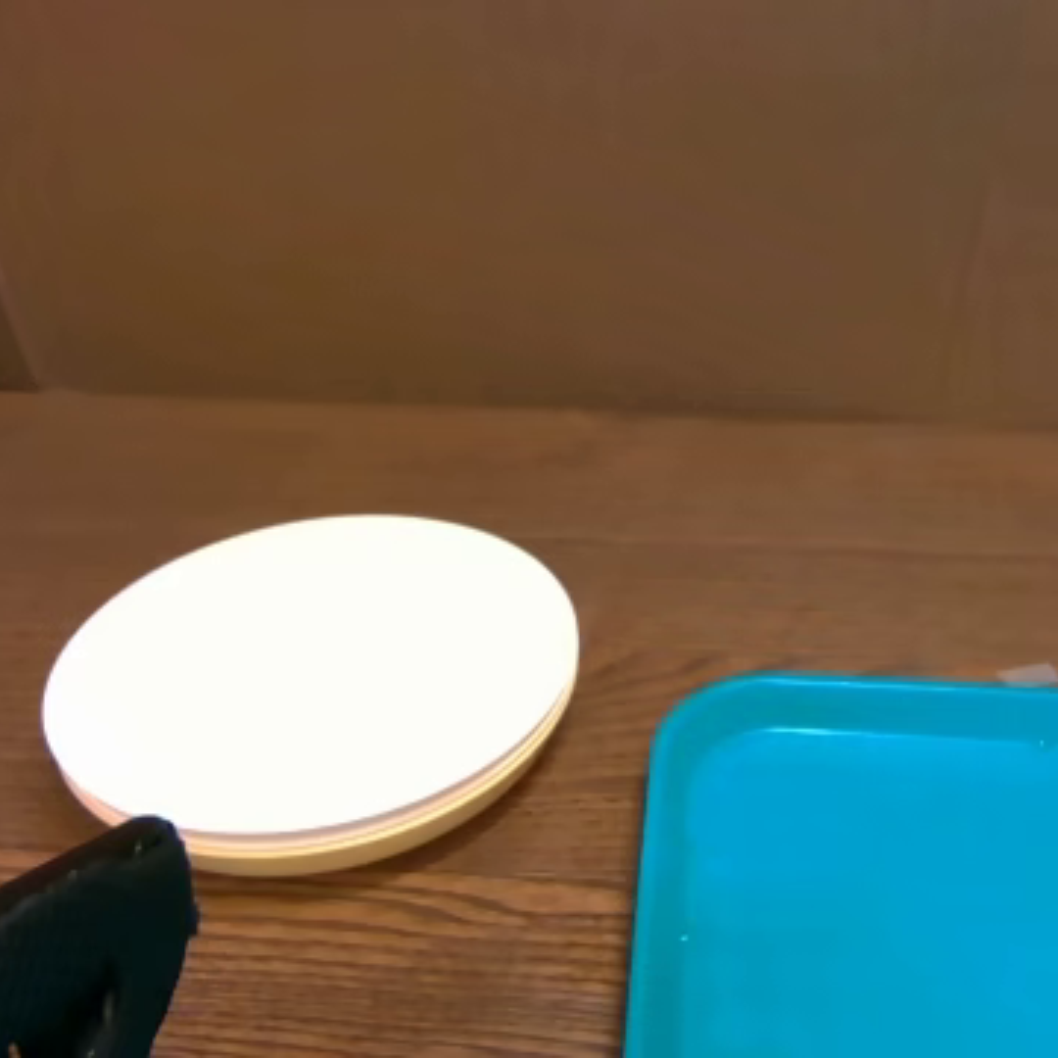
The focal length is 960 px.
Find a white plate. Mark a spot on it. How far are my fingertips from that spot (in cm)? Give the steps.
Where the fingertips would meet: at (645, 870), depth ≈ 9.5 cm
White plate: at (327, 665), depth ≈ 37.8 cm
Ahead = object depth − fingertip depth = 37.8 − 9.5 = 28.3 cm
Right of the fingertips ≈ -12.9 cm
Down from the fingertips ≈ 1.9 cm
Straight-line distance = √(ahead² + right² + down²) = √(28.3² + (-12.9)² + 1.9²) = 31.2 cm
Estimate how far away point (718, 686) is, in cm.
35.9
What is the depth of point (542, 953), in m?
0.28
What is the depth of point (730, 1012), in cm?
26.1
